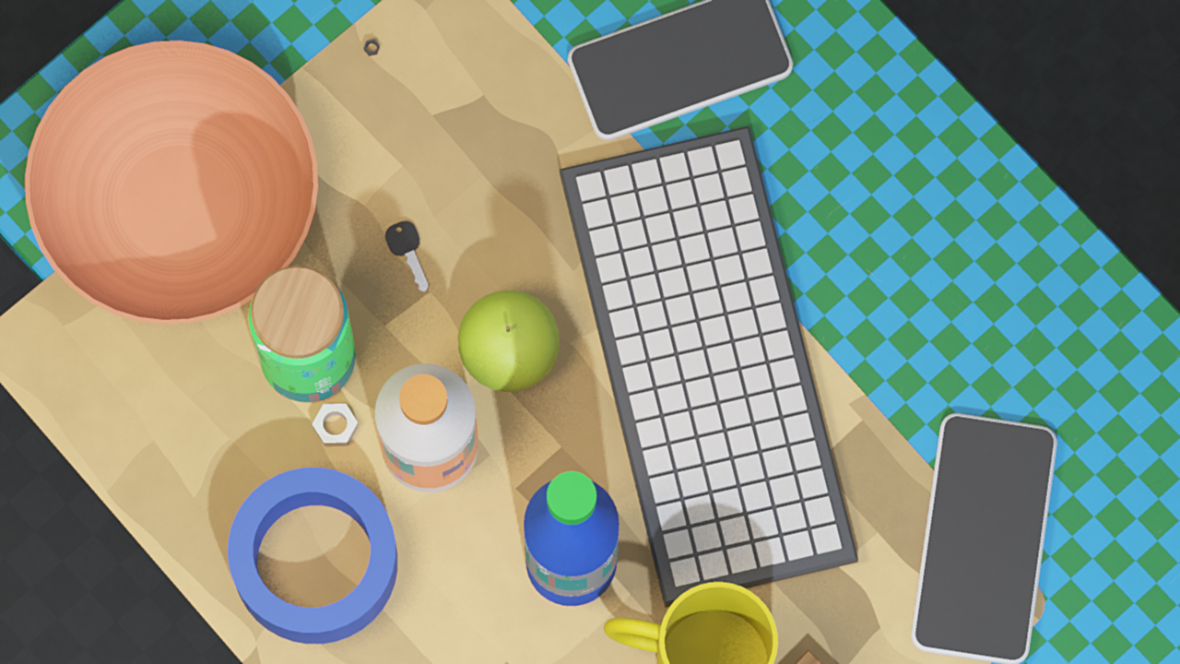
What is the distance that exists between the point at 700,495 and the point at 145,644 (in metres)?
0.928

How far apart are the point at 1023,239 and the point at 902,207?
0.083m

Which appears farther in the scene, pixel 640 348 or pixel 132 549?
pixel 132 549

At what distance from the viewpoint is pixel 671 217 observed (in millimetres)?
3195

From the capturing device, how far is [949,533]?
315.5 centimetres

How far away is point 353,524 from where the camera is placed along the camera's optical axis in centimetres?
316.3

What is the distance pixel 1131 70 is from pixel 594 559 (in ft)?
3.957

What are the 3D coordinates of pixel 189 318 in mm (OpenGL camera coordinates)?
(-260, 9, -3133)

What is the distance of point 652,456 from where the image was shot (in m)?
3.157

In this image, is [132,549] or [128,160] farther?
[132,549]

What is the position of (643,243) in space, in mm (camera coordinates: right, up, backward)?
(35, 59, -3188)

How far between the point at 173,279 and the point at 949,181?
520mm

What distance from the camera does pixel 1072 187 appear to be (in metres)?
4.047

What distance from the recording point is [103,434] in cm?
317.5

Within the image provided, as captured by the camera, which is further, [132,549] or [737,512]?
[132,549]

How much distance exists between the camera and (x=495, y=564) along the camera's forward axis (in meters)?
3.158

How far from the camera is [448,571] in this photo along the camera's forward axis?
10.356ft

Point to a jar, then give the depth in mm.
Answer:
[302,334], 3046 mm
